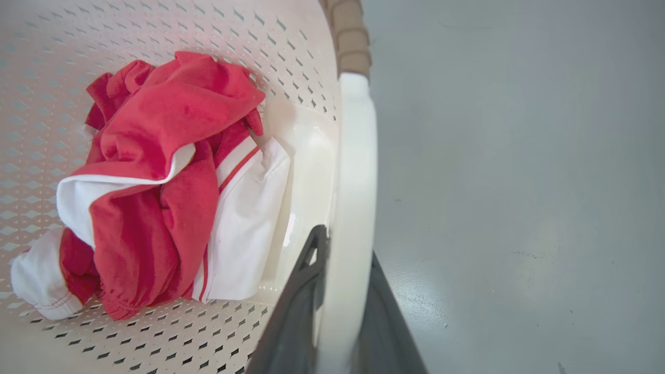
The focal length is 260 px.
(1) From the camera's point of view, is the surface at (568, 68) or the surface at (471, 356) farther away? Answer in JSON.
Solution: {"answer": "surface at (471, 356)"}
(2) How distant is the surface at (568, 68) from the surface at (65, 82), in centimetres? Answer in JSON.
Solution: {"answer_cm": 39}
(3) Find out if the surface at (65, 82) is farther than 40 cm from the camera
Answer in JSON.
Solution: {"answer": false}
